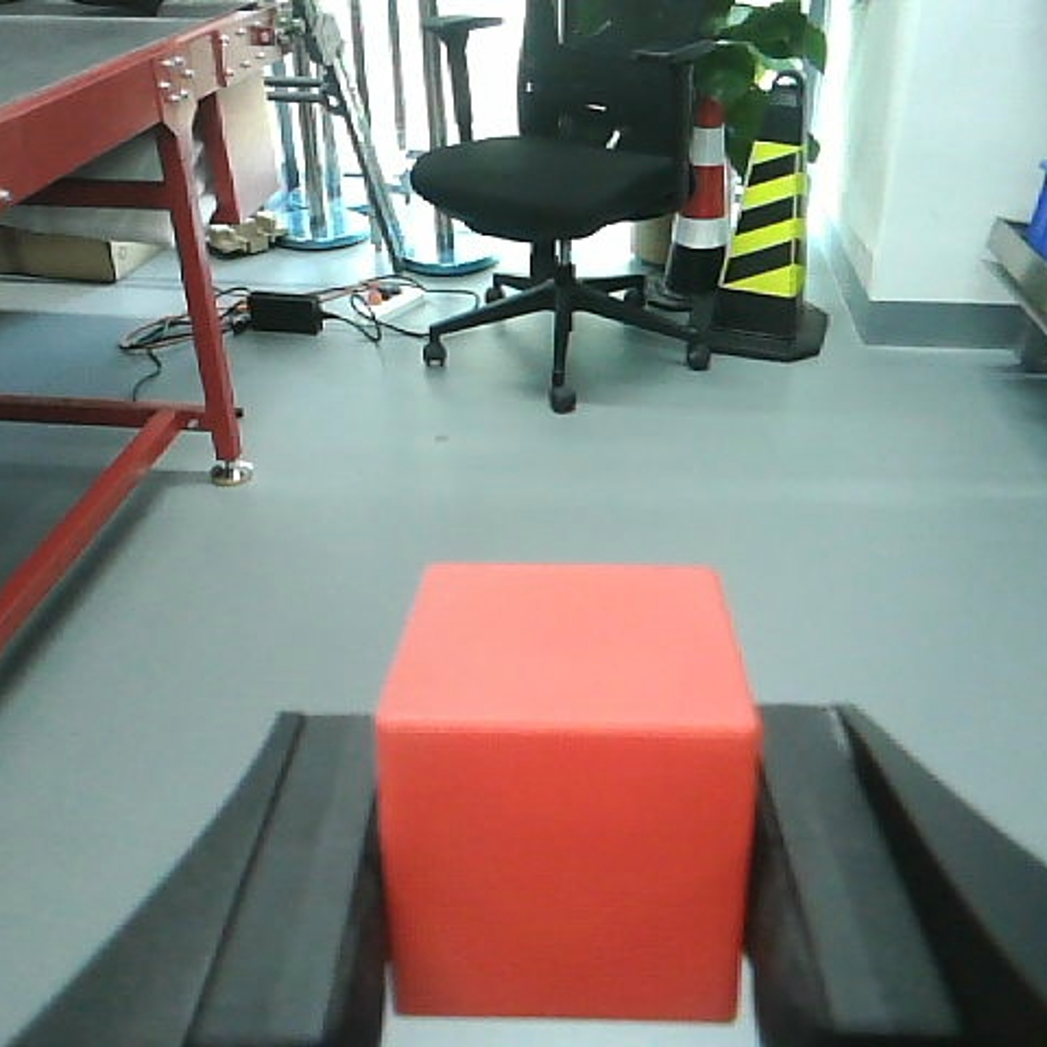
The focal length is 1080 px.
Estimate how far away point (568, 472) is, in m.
2.131
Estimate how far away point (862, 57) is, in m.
2.766
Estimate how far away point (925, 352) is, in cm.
263.1
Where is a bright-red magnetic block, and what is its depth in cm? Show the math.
Position in the image: (570, 729)
Edges: (381, 787), (754, 795)
Size in the image = sqrt((754 - 381)^2 + (795 - 787)^2) = 373 px
Real size: about 3.2 cm
Depth = focal length * real size / size in the image = 1080 * 3.2 / 373 = 9.3 cm
